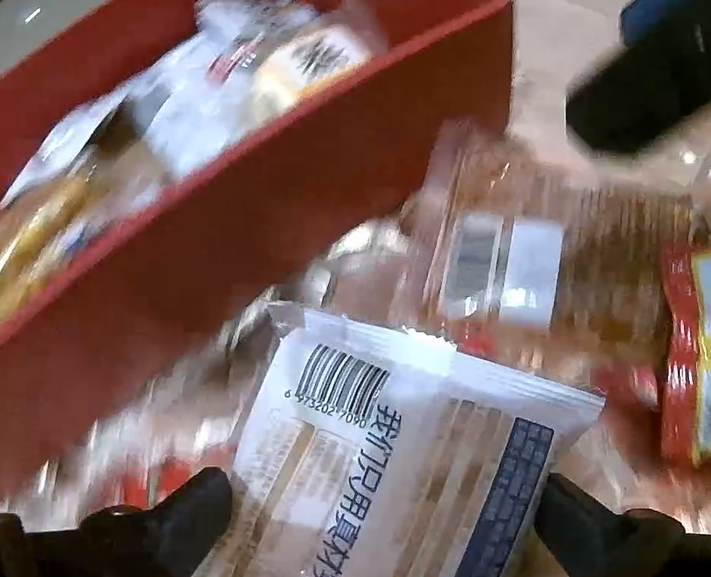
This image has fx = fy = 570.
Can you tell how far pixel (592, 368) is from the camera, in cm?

18.4 centimetres.

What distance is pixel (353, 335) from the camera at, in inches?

5.7 inches.

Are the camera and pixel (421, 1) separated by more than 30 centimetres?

No.

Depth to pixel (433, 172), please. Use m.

0.211 metres.

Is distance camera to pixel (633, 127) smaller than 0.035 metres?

No.

